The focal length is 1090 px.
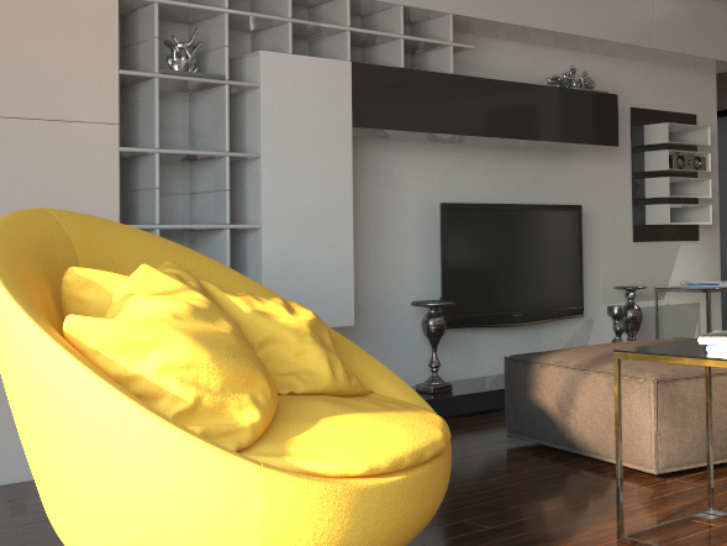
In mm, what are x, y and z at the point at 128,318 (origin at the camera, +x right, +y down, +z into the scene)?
(-538, 102, 2705)

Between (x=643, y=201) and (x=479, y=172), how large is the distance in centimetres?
145

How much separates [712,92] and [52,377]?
20.3ft

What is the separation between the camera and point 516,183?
6461mm

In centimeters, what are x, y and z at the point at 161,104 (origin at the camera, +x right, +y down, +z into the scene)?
(-91, -78, 519)

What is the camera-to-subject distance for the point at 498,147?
637cm

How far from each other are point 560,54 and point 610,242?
1.26 meters

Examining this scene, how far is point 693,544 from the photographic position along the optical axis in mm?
3092

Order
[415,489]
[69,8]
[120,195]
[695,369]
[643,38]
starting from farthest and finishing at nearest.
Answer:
[643,38] → [120,195] → [69,8] → [695,369] → [415,489]

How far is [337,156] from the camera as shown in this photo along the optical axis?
529 centimetres

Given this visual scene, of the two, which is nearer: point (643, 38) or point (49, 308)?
point (49, 308)

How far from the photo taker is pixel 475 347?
630cm

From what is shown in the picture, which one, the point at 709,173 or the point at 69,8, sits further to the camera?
the point at 709,173

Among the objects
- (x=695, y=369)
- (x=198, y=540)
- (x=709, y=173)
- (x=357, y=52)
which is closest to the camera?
(x=198, y=540)

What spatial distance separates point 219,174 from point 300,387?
2.03 m

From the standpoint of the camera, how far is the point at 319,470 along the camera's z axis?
2579mm

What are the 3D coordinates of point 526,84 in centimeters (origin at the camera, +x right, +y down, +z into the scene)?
(90, -105, 598)

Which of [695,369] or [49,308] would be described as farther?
[695,369]

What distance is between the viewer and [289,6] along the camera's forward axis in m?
5.14

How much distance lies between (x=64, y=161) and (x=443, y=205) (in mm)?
2119

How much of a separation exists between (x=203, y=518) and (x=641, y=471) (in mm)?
2210

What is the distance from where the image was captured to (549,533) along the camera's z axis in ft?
10.9

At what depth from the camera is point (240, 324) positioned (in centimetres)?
332
